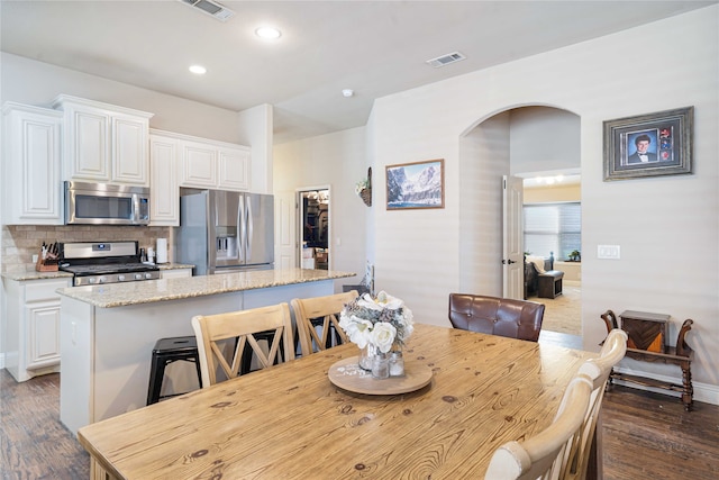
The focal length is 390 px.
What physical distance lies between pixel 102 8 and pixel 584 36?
146 inches

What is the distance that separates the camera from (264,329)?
168 centimetres

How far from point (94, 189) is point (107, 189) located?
104mm

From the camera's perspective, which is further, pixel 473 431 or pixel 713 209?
pixel 713 209

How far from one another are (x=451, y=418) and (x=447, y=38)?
311 cm

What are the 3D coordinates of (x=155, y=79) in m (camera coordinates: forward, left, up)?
(4.15, 2.16, 1.70)

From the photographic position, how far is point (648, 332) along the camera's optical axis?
2.88m

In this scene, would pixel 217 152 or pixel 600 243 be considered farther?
pixel 217 152

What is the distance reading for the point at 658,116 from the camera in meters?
2.98

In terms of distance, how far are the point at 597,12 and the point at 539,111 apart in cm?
171

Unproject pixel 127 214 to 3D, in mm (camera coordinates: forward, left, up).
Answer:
(4023, 2386, 266)

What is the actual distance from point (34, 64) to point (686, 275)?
5.92m

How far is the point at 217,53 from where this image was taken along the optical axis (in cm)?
353

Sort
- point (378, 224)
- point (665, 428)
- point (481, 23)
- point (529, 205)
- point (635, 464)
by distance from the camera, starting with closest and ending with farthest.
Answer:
point (635, 464) < point (665, 428) < point (481, 23) < point (378, 224) < point (529, 205)

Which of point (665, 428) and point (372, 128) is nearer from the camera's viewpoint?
point (665, 428)

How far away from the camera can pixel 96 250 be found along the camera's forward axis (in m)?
4.04

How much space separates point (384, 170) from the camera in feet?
15.3

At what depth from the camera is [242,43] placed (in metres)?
3.34

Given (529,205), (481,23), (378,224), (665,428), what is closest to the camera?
(665,428)

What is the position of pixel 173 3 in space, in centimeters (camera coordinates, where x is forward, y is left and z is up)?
(276, 131, 166)

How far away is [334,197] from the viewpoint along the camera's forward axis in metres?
6.31

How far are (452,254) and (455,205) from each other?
20.5 inches

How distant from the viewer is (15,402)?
2855 millimetres
